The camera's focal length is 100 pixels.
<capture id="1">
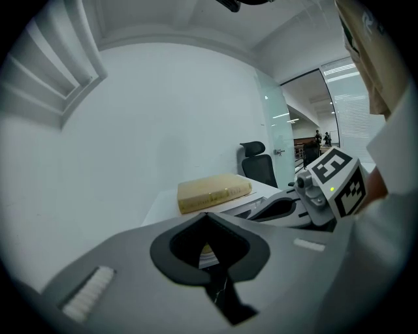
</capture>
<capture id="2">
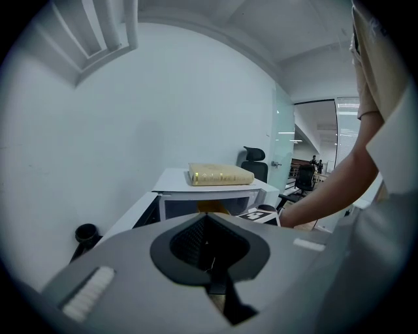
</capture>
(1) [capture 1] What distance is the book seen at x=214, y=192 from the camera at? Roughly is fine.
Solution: The camera sees the book seen at x=214, y=192 at a depth of 256 millimeters.
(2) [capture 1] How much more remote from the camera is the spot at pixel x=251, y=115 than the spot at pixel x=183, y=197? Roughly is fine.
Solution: The depth of the spot at pixel x=251, y=115 exceeds that of the spot at pixel x=183, y=197 by 902 millimeters.
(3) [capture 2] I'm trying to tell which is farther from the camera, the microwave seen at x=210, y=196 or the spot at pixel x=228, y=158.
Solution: From the camera's viewpoint, the farther of the microwave seen at x=210, y=196 and the spot at pixel x=228, y=158 is the spot at pixel x=228, y=158.
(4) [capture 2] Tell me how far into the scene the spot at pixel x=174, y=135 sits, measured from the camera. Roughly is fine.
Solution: The distance from the camera to the spot at pixel x=174, y=135 is 786 millimeters.
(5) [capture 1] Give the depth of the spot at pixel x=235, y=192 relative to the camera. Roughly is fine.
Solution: The spot at pixel x=235, y=192 is at a depth of 271 millimeters.
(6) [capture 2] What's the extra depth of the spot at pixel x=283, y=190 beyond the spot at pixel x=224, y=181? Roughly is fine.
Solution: The range offset of the spot at pixel x=283, y=190 beyond the spot at pixel x=224, y=181 is 1454 millimeters.
